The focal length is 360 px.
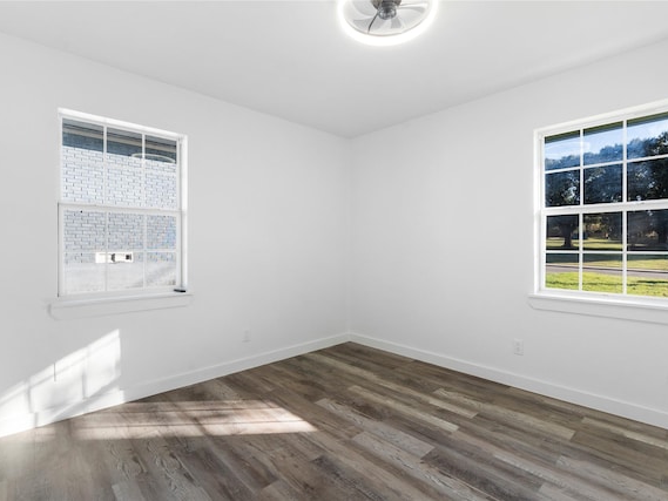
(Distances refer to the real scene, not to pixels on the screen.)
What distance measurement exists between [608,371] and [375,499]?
2163mm

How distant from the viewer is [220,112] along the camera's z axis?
3640 mm

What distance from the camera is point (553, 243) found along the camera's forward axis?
125 inches

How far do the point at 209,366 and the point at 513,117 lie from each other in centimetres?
376

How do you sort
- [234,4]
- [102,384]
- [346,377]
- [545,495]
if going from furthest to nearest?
[346,377] > [102,384] > [234,4] > [545,495]

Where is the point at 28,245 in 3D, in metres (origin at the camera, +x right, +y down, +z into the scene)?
(-2.19, -0.03, 2.66)

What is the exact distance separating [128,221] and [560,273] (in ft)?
12.6

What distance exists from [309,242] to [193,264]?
1.47 meters

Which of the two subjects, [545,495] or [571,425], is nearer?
[545,495]

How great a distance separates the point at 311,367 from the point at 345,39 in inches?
121

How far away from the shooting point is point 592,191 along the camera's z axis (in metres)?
2.96

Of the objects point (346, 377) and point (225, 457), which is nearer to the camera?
point (225, 457)

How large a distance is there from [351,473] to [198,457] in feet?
3.20

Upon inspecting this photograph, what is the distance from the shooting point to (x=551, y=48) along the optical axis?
2.63 metres

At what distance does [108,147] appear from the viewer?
3.08m

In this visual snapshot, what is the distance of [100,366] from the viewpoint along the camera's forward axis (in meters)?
2.95

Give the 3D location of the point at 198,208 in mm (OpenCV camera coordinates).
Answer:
(-1296, -407, 3503)

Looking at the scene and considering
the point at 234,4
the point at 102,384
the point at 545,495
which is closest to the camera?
the point at 545,495

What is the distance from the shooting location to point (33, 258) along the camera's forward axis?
2673 millimetres

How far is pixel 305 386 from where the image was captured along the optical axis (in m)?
3.37

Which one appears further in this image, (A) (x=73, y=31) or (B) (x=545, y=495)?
(A) (x=73, y=31)

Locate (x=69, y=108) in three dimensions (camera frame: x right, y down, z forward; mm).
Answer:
(-2020, -1088, 2819)

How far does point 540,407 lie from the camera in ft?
9.35
